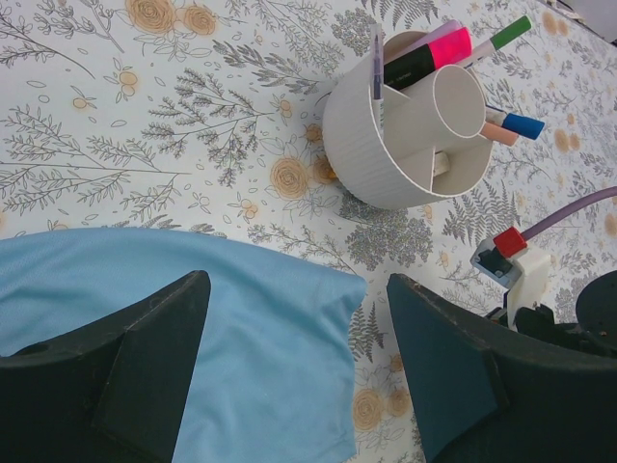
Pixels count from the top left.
Q1. how far ahead along the gripper direction is the blue cloth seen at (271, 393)
A1. 1.5 cm

Q2. To center the gripper on the blue cloth, go left or right?
A2. left

Q3. With 7.1 cm more along my pointing direction, would I still be short of the organiser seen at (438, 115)?
A3. yes

Q4. Please report the left/right offset of the pink highlighter seen at (450, 26) from the gripper.
A4. right 12.4 cm

Q5. Sideways move to line up with the organiser, please.
A5. right 10.6 cm

